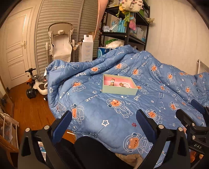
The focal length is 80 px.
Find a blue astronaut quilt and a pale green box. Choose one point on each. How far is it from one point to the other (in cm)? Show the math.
Blue astronaut quilt: pixel (117, 106), depth ≈ 35.2 cm
Pale green box: pixel (119, 91), depth ≈ 43.1 cm
Gap in the image plane ≈ 6.8 cm
Depth gap = 43.1 - 35.2 = 7.9 cm
Distance = sqrt(gap in the image plane^2 + depth gap^2) = sqrt(6.8^2 + 7.9^2) = 10.4 cm
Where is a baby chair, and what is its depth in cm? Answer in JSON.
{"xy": [61, 43], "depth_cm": 114.9}
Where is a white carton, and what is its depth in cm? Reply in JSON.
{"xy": [86, 49], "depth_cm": 73.0}
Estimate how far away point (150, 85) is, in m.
0.59
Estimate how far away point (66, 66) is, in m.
0.43
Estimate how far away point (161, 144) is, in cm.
4.0
